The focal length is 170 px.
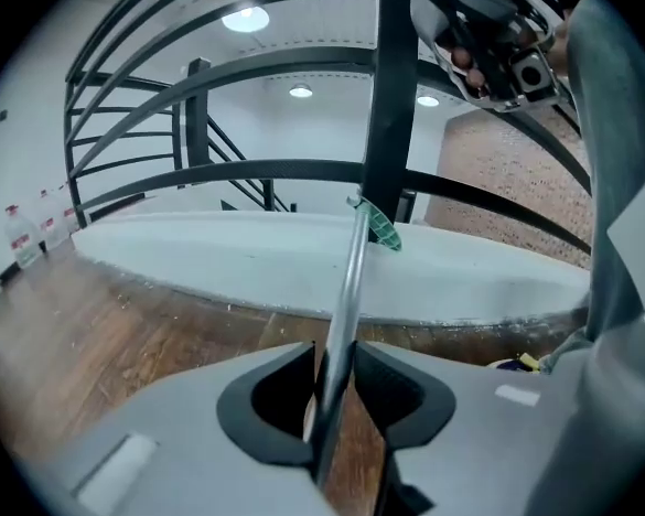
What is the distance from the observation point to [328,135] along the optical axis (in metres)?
4.391

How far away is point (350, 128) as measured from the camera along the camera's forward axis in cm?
425.7

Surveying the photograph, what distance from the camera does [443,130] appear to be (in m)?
3.778

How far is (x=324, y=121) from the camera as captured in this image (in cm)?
417.5

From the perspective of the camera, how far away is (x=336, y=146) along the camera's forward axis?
179.48 inches

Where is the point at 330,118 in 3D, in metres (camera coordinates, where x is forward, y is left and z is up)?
(4.120, -0.187, 4.134)

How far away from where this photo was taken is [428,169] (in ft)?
14.714

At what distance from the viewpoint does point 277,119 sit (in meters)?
4.080

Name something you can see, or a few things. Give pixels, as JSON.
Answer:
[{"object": "handle", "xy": [351, 282]}, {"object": "end cap", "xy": [378, 223]}]

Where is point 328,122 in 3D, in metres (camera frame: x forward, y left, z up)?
(4.193, -0.126, 4.019)

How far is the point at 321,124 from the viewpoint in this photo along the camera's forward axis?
421.0 cm
